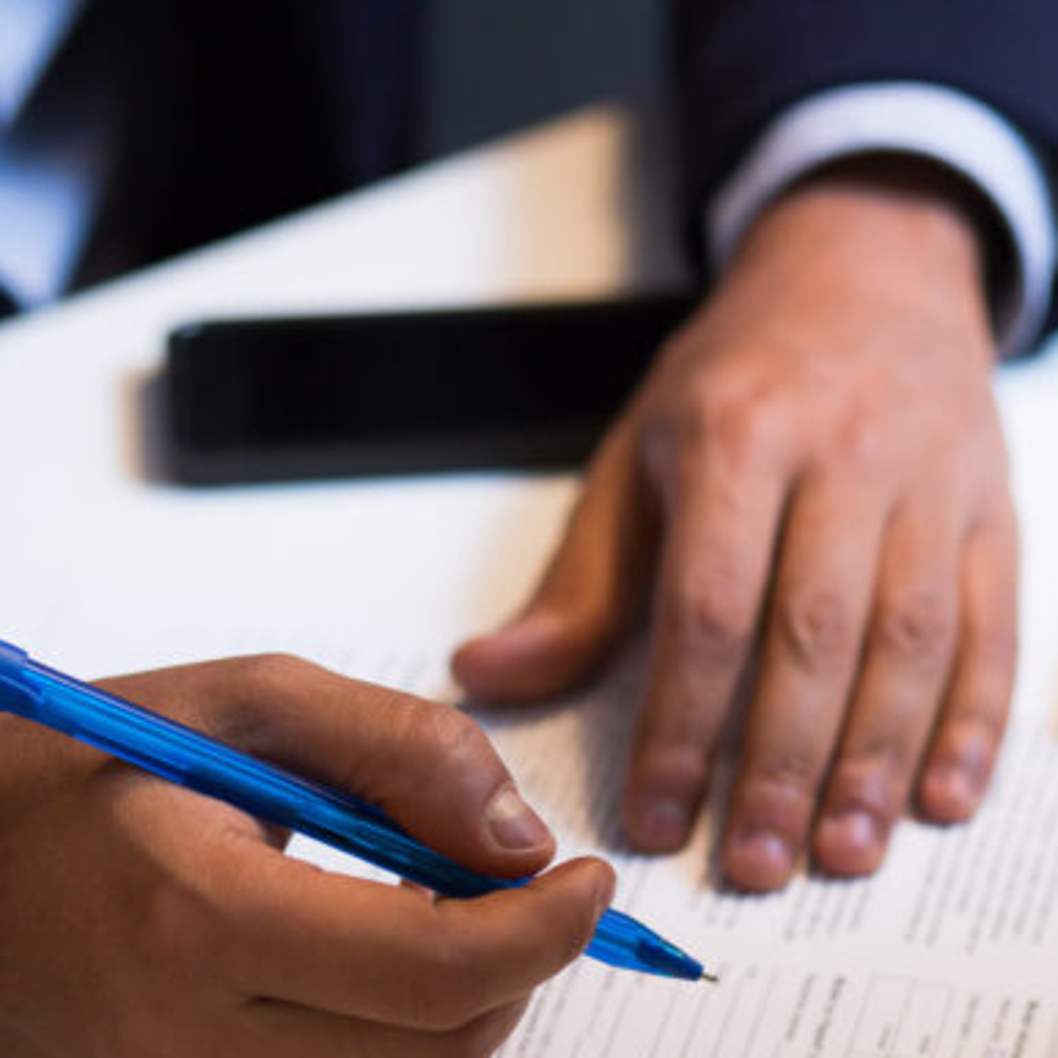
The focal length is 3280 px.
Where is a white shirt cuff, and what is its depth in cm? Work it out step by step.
Pixel: (927, 138)
Edges: (762, 136), (1056, 218)
Span in the image = sqrt((1056 - 762)**2 + (218 - 136)**2) = 305 px
True span ~ 7.1 cm
Distance from the camera = focal length * true span / span in the image = 3280 * 7.1 / 305 = 76.4 cm
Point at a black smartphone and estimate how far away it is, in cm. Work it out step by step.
Pixel: (408, 388)
Edges: (166, 410), (649, 361)
Span in the image = sqrt((649 - 166)**2 + (410 - 361)**2) = 485 px
True span ~ 11.0 cm
Distance from the camera = focal length * true span / span in the image = 3280 * 11.0 / 485 = 74.4 cm
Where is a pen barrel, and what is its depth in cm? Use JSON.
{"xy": [289, 803], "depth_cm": 54.0}
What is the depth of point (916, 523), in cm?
67.9
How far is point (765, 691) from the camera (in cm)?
65.0
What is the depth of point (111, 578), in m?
0.702
